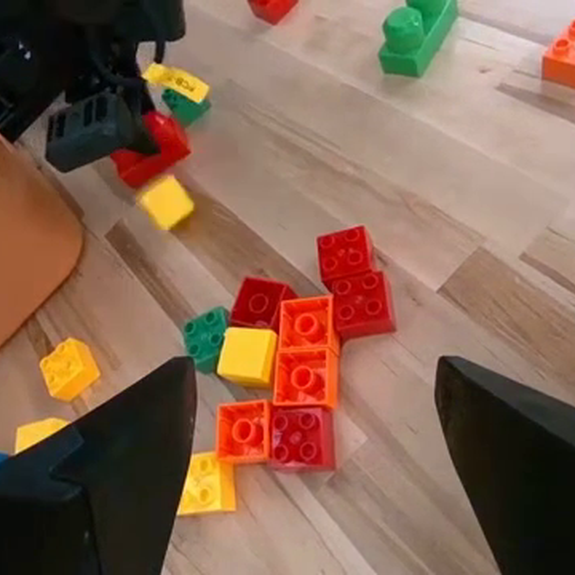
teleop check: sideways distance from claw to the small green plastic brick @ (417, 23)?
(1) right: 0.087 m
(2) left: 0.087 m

(1)

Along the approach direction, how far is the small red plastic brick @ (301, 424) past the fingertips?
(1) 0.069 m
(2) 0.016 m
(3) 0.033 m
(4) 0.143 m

(4)

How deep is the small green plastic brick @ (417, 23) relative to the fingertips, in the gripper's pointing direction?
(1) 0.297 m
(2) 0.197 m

(1)

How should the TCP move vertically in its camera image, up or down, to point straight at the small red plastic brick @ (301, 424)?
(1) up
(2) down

(2)

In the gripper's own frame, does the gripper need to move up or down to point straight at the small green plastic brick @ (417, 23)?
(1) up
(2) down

(1)

